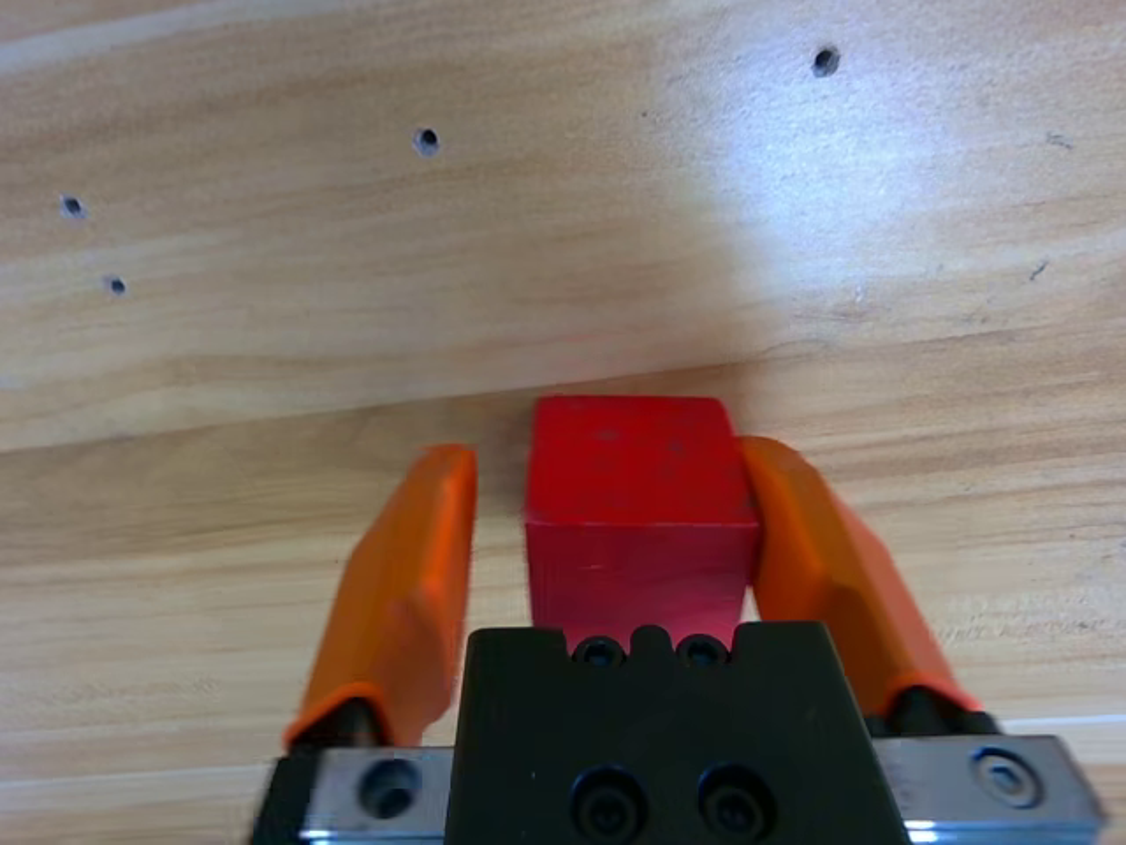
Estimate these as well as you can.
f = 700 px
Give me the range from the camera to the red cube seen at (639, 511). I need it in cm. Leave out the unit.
11.8
